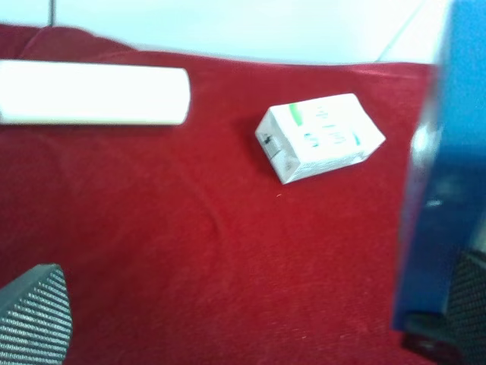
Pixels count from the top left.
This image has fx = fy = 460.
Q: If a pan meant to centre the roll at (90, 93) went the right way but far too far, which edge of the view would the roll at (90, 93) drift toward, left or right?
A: right
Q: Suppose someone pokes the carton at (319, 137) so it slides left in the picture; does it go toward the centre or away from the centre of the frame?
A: toward the centre
